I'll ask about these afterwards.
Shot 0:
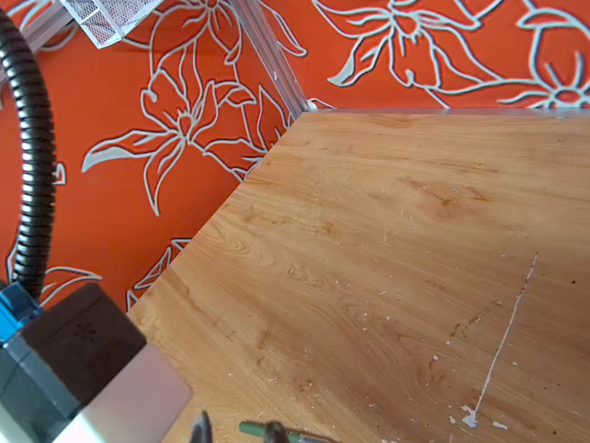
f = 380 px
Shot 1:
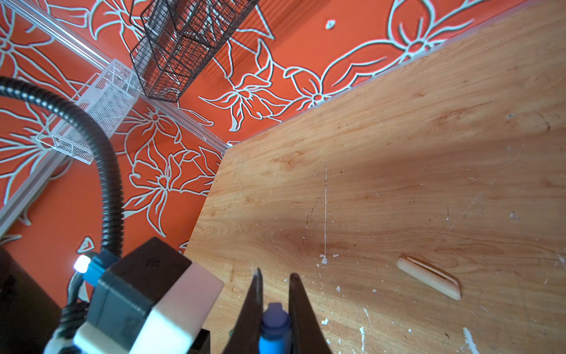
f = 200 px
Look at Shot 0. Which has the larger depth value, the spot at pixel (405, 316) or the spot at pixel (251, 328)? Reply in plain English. Comparing the spot at pixel (405, 316) with the spot at pixel (251, 328), the object at greater depth is the spot at pixel (251, 328).
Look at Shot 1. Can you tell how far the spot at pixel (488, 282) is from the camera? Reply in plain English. The distance from the camera to the spot at pixel (488, 282) comes out to 0.192 m.
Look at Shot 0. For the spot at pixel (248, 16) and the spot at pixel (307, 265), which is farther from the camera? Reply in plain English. Between the spot at pixel (248, 16) and the spot at pixel (307, 265), the object deeper in the scene is the spot at pixel (248, 16).
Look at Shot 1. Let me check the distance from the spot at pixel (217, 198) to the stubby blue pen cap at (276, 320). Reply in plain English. A string stretched from the spot at pixel (217, 198) to the stubby blue pen cap at (276, 320) would measure 0.668 m.
